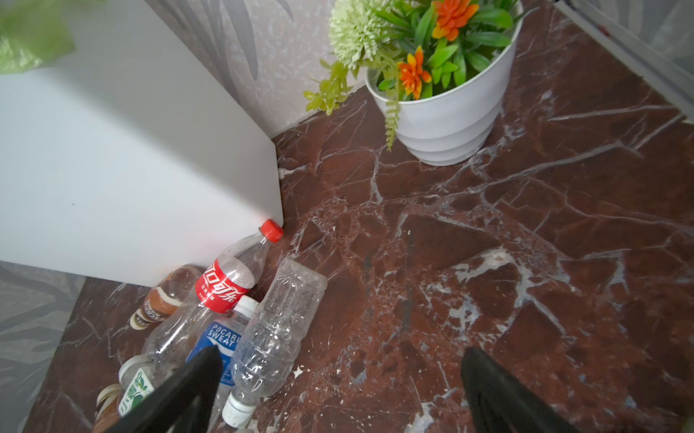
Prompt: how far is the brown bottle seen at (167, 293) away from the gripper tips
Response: About 35.9 centimetres.

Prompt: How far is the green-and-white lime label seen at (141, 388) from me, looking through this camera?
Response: Roughly 32.8 centimetres from the viewpoint.

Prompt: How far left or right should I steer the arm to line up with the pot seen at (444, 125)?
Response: Best guess: 9.8 centimetres to the right.

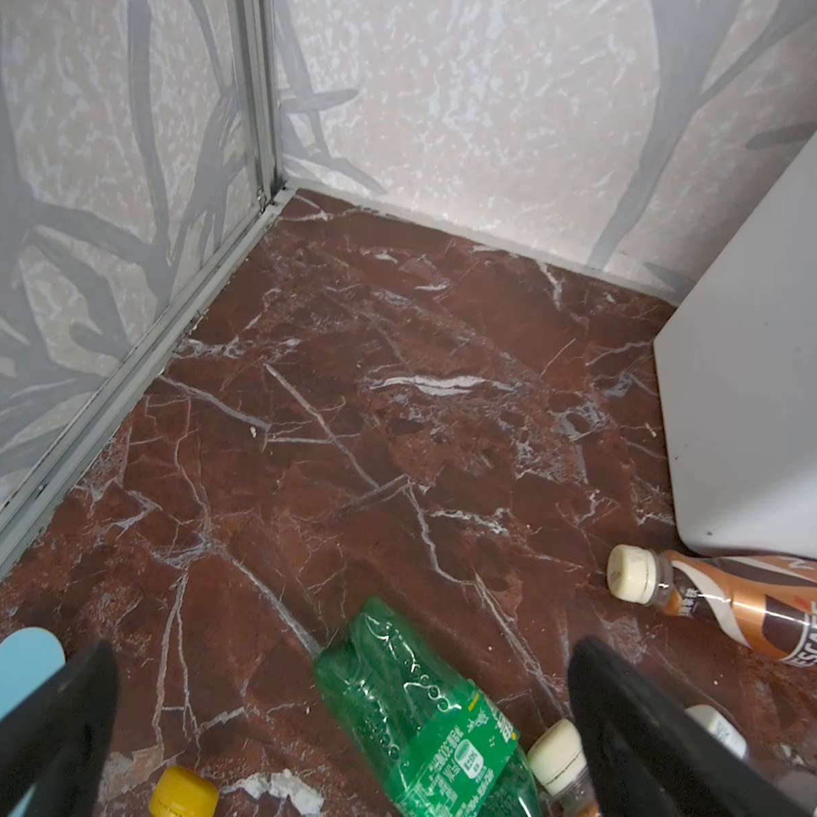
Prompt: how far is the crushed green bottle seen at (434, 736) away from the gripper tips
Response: About 18.0 centimetres.

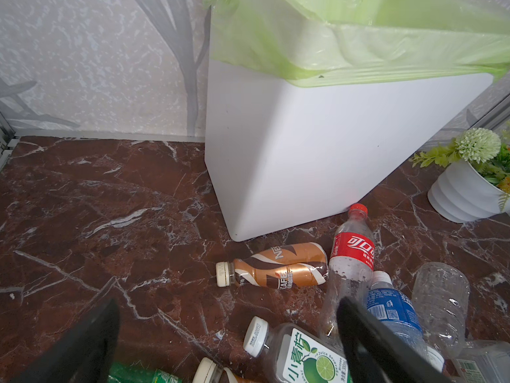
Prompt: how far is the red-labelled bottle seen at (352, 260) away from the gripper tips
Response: About 31.3 centimetres.

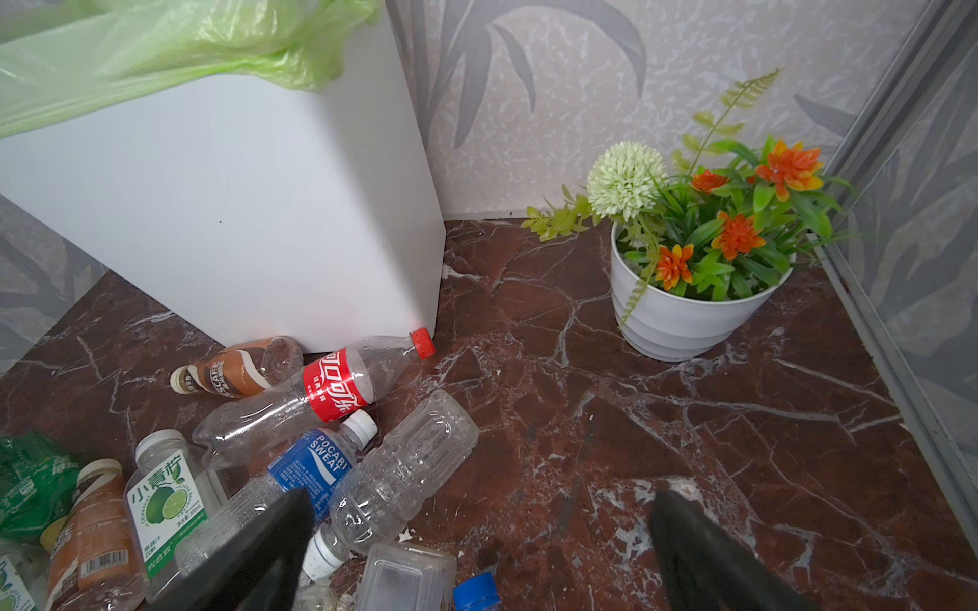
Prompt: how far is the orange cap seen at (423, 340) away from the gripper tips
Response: About 27.6 centimetres.

